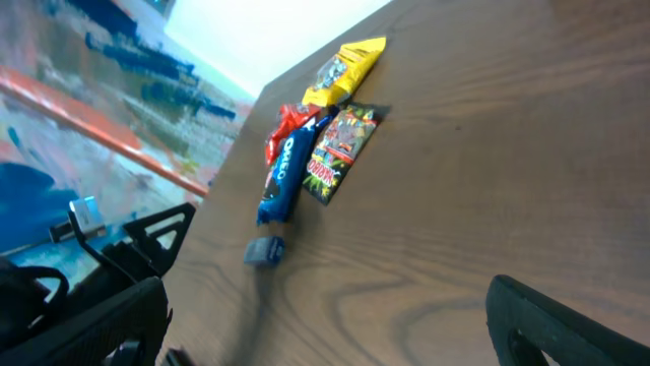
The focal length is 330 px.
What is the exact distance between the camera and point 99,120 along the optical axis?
3.485ft

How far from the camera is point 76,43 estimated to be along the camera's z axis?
1.02m

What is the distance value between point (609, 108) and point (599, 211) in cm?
8.3

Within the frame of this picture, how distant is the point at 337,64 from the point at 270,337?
1.400 ft

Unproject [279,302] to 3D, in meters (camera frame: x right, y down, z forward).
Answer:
(-0.054, 0.157, 0.425)

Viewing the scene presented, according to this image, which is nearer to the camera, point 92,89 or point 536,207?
point 536,207

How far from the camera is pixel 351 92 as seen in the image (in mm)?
556

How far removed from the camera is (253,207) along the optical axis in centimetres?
65.1

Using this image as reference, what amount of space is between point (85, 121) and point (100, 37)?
0.28 m

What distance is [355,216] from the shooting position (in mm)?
396

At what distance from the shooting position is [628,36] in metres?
0.25

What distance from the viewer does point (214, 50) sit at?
1.12 meters

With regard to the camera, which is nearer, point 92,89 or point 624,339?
point 624,339

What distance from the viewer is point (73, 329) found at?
64 mm

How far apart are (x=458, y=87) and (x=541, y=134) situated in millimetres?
127

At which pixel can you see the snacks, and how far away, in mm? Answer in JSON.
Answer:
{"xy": [340, 153], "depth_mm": 467}

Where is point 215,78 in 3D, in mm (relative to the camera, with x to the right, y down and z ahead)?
(-411, -397, 1274)

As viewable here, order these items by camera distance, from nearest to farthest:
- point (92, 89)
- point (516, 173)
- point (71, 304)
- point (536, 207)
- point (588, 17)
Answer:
1. point (536, 207)
2. point (516, 173)
3. point (588, 17)
4. point (71, 304)
5. point (92, 89)
